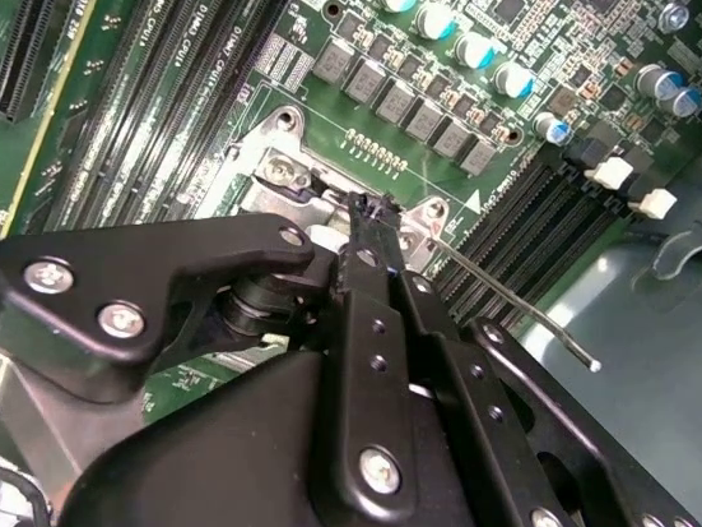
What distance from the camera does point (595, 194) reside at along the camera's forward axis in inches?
6.02

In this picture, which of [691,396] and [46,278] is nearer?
[46,278]

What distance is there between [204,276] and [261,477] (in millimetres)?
40

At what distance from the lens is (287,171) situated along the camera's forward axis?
150mm

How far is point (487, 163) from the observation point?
0.499 ft

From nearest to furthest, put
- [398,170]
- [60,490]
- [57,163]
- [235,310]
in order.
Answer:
[60,490], [235,310], [57,163], [398,170]

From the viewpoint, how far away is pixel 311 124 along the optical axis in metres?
0.147

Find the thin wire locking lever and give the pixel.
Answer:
(519, 301)

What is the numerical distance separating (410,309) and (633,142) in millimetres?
100

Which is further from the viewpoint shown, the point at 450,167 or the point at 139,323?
the point at 450,167

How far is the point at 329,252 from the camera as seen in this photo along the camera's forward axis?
0.425 feet

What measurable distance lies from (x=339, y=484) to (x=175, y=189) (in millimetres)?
116

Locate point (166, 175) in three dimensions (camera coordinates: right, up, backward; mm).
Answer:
(-56, 27, -149)

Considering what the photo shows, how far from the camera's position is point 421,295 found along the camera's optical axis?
0.120 meters

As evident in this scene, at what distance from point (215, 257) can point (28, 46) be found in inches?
3.20

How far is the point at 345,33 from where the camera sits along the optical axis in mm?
135

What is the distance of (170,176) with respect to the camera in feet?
0.490

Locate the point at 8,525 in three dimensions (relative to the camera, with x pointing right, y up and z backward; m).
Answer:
(-0.169, -0.129, -0.241)
